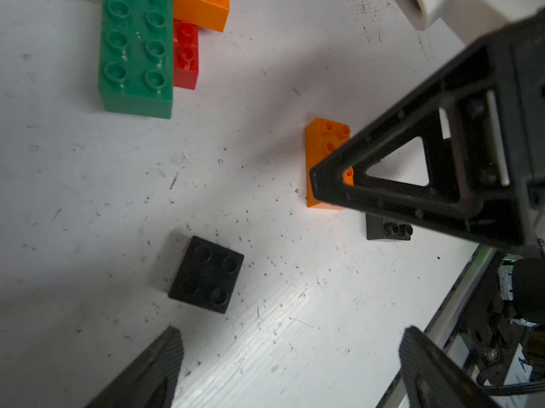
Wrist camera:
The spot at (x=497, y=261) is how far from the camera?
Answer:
274 millimetres.
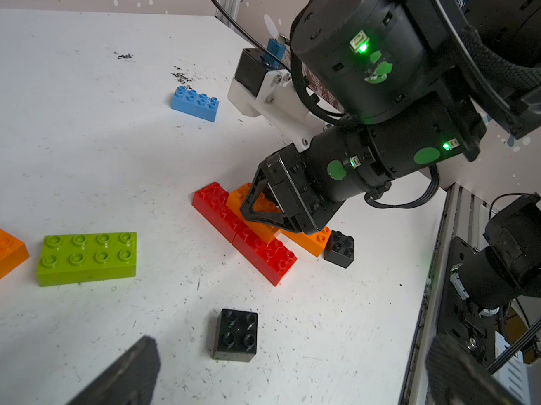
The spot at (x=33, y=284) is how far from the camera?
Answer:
228 millimetres.
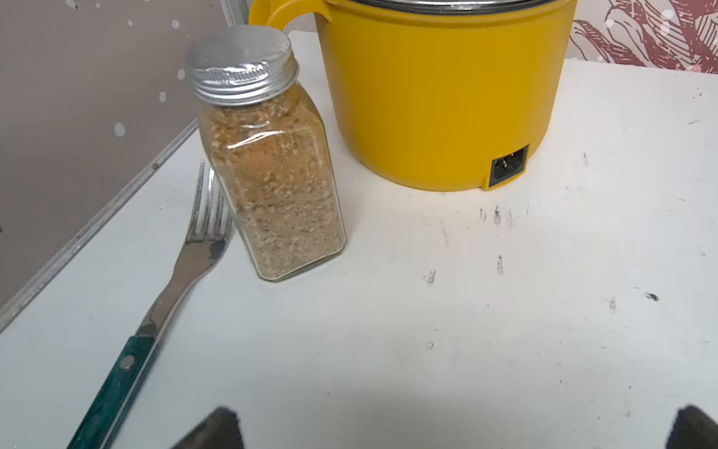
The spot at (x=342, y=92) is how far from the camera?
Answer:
257 millimetres.
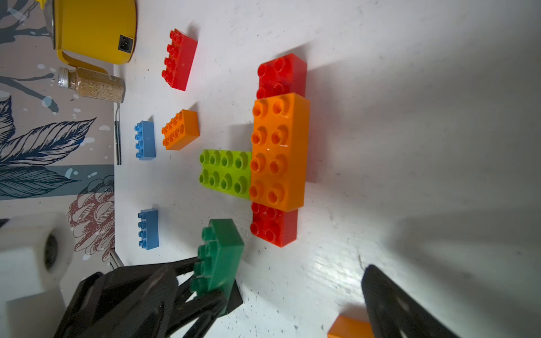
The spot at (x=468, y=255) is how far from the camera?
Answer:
89 millimetres.
